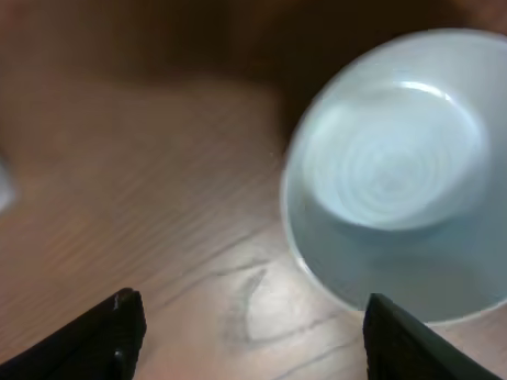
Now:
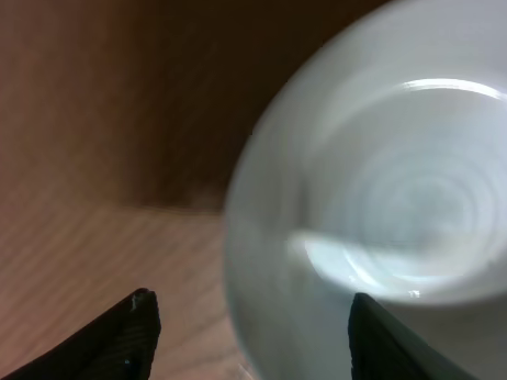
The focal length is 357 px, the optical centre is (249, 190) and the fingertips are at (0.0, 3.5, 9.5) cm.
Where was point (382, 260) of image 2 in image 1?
[363, 201]
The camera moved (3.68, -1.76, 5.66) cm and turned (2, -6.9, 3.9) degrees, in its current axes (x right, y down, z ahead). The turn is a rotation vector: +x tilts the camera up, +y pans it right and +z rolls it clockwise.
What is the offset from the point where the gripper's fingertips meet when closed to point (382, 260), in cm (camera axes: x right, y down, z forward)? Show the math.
In image 1: (363, 201)
Lens distortion: small
With the camera's turn undone = (363, 201) rotated by (-2, 6.9, -3.9) degrees = (414, 205)
Parallax in y = 205 - 260 = -55 px
Pixels from centre = 205 - 190 = 15 px
Depth = (focal length · move down - pixels from centre · move ahead) / parallax = (357 · (-1.76) - 15 · 5.66) / (-55) = (-628.32 - 84.9) / (-55) = -713.22 / (-55) = 13.0 cm
Right of the camera = (x - centre x) · depth / focal length = (382 - 249) · 13.0 / 357 = 4.8 cm
Down from the camera = (y - centre y) · depth / focal length = (260 - 190) · 13.0 / 357 = 2.5 cm
Offset = (right, down, depth) - fingertips = (4.8, 2.5, 13.0) - (0.0, 3.5, 9.5) = (4.8, -1.0, 3.5) cm
Between the fingers? no
